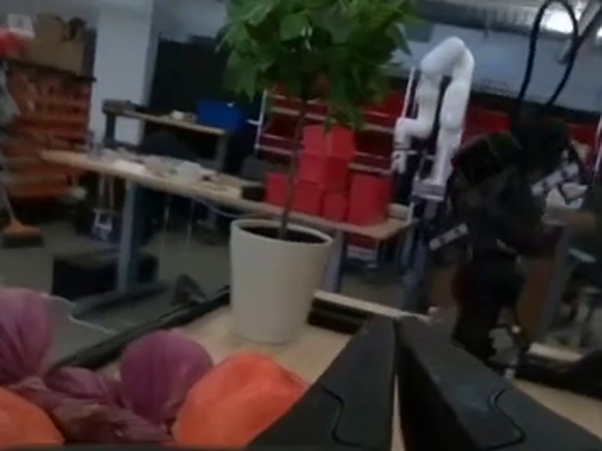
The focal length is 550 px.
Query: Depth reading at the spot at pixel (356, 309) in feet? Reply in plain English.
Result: Measured from the camera, the spot at pixel (356, 309) is 2.8 feet away.
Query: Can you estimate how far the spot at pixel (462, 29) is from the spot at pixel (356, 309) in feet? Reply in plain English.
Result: The estimated distance from the spot at pixel (462, 29) to the spot at pixel (356, 309) is 15.0 feet.
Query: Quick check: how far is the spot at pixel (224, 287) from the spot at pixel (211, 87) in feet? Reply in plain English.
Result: The 3D distance between the spot at pixel (224, 287) and the spot at pixel (211, 87) comes to 14.1 feet.
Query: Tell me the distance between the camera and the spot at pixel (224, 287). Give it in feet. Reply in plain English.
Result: The z-distance from the camera to the spot at pixel (224, 287) is 2.7 feet.
